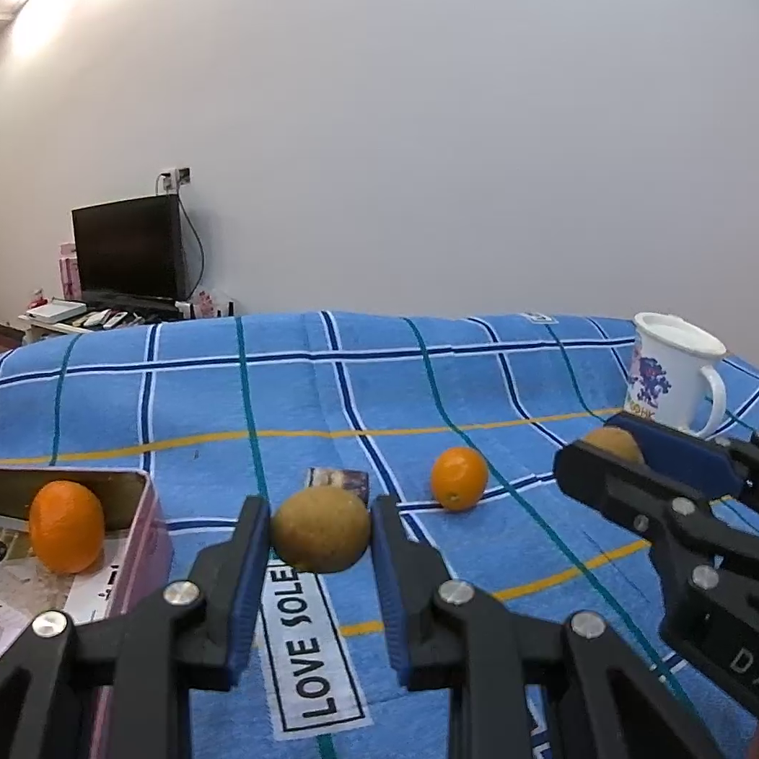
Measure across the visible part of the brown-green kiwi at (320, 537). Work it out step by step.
True size ≈ 2.3 cm
Opposite edges: (320, 486), (320, 572)
Size in the image = 572 − 486 = 86 px
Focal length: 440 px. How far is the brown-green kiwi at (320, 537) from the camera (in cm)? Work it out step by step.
Distance = focal length × true size / size in the image = 440 × 2.3 / 86 = 11.8 cm
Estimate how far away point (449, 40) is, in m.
0.965
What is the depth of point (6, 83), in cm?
200.0
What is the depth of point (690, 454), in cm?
10.9
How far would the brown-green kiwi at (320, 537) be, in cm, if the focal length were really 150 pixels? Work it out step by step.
Distance = focal length × true size / size in the image = 150 × 2.3 / 86 = 4.0 cm
